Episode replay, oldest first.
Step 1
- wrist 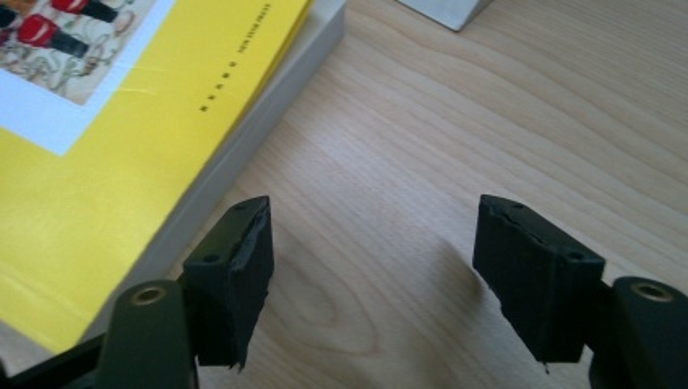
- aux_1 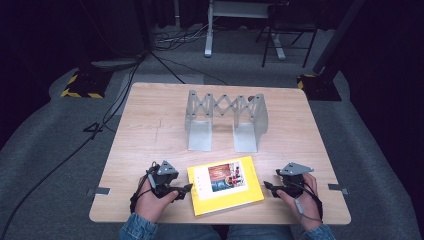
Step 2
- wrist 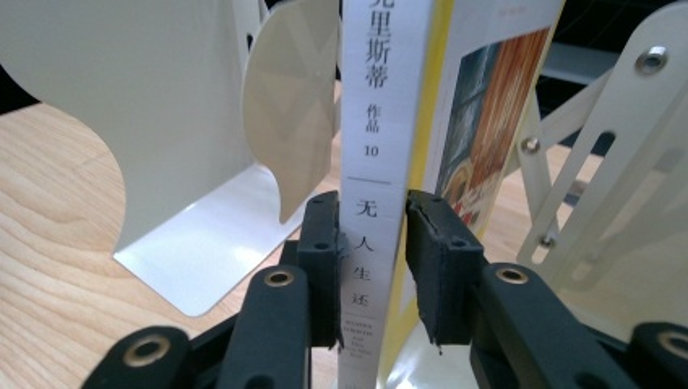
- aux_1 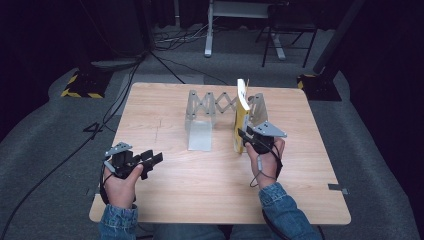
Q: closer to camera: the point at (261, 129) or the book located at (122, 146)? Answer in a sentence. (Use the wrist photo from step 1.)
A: Checking the point at (261, 129) against the book located at (122, 146), the one with less depth is the book located at (122, 146).
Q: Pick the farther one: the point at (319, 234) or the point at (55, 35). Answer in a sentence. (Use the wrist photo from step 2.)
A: Ranking the point at (319, 234) and the point at (55, 35) by depth, the farther comes out as the point at (55, 35).
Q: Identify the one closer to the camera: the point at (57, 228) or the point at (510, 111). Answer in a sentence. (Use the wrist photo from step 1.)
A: Measured from the camera, the closer of the point at (57, 228) and the point at (510, 111) is the point at (57, 228).
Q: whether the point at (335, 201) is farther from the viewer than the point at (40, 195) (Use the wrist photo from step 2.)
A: no
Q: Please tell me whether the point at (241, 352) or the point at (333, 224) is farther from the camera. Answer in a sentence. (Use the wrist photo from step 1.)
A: Between the point at (241, 352) and the point at (333, 224), the one lying at greater depth is the point at (333, 224).
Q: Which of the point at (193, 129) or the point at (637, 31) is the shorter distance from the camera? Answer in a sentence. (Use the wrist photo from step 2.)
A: Comparing how far the point at (193, 129) and the point at (637, 31) are from the camera, the nearer is the point at (637, 31).
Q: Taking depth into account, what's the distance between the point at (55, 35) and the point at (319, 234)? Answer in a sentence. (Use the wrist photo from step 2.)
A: Taking depth into account, the point at (55, 35) and the point at (319, 234) are 18.0 cm apart.
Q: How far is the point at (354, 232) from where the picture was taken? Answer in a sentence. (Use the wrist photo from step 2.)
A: The camera sees the point at (354, 232) at a depth of 8.5 cm.
